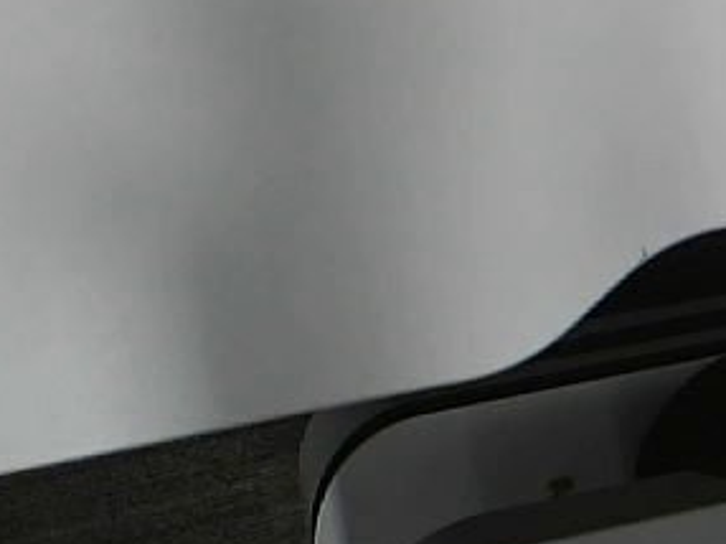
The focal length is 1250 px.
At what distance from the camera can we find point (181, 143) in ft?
0.903

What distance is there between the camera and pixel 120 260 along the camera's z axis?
0.279 m

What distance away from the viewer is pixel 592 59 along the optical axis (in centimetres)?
28.2

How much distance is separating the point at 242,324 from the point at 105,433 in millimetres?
38

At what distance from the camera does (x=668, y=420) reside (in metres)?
0.775

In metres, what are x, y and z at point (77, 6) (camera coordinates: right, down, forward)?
(-0.061, -0.057, 0.267)

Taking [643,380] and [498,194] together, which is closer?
[498,194]

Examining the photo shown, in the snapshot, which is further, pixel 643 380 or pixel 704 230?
pixel 643 380

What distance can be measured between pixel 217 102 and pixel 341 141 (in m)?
0.029

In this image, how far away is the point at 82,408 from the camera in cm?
28.3

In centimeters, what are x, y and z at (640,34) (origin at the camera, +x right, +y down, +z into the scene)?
(6.4, -5.4, 28.2)

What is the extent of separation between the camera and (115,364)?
282 millimetres

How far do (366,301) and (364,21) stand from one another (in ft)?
0.207

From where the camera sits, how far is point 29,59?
0.881 ft

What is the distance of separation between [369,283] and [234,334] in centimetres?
3.2

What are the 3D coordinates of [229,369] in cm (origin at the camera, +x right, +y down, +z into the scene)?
(-3.0, 2.1, 28.5)

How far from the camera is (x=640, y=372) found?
77.7 centimetres

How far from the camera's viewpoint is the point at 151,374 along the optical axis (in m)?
0.284

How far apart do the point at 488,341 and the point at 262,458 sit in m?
0.978

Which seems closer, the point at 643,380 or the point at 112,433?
the point at 112,433

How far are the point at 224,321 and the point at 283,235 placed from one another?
0.023m
